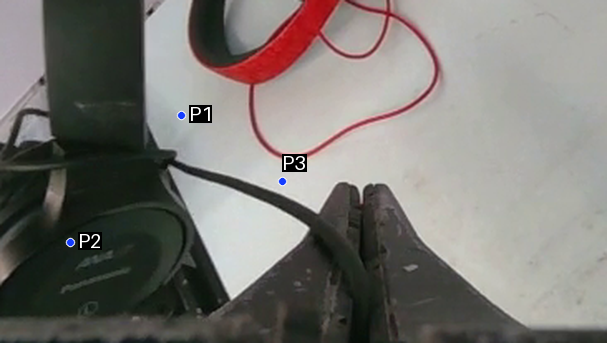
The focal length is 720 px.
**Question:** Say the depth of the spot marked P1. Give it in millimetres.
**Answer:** 671 millimetres

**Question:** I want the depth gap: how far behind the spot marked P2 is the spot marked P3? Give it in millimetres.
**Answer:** 355 millimetres

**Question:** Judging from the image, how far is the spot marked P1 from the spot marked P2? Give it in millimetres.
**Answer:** 472 millimetres

